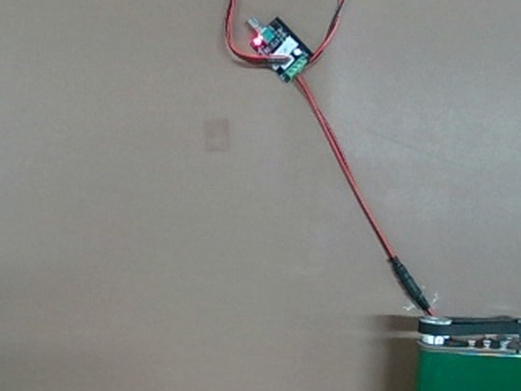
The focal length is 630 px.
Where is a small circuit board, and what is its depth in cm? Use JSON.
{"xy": [273, 39], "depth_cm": 56.2}
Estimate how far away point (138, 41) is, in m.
0.568
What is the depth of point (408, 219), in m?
0.593
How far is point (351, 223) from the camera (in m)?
0.592
